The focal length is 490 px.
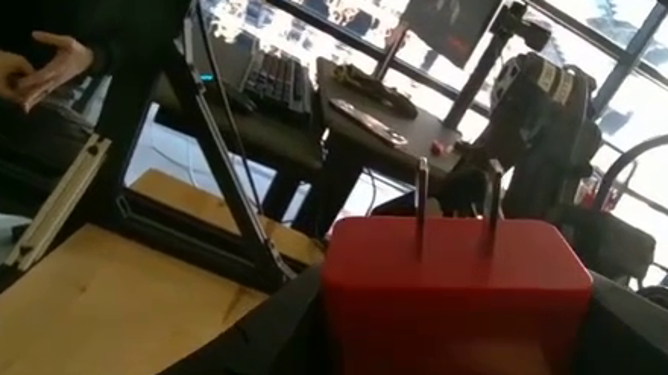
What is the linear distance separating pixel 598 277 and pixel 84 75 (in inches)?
22.46

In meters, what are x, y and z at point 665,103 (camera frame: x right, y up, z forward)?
(1.804, 0.459, 2.463)

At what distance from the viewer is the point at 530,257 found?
0.277 feet

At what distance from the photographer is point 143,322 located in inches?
18.40

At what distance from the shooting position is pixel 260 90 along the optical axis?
94.1cm

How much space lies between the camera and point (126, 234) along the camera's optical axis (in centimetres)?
55.0

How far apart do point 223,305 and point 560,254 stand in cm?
48.0

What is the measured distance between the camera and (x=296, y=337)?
7.3cm

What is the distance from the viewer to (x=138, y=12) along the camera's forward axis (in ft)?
1.657

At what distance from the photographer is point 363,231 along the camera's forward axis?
0.312 feet

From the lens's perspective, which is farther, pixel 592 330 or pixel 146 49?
pixel 146 49

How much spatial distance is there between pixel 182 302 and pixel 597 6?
2.595m

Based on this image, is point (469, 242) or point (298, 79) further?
point (298, 79)

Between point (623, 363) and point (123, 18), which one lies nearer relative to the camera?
point (623, 363)

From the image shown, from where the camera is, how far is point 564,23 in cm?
242.8

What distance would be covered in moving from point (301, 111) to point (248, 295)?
46.8 centimetres

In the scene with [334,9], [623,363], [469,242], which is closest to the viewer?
[623,363]

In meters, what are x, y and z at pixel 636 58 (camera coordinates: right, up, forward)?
(1.587, 0.682, 2.398)

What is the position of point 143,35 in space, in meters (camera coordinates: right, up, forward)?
(-0.183, 0.148, 0.511)

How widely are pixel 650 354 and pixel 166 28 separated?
52.2 centimetres

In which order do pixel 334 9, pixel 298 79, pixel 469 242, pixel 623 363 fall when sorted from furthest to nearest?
1. pixel 334 9
2. pixel 298 79
3. pixel 469 242
4. pixel 623 363

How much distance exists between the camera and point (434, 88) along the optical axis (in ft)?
7.648
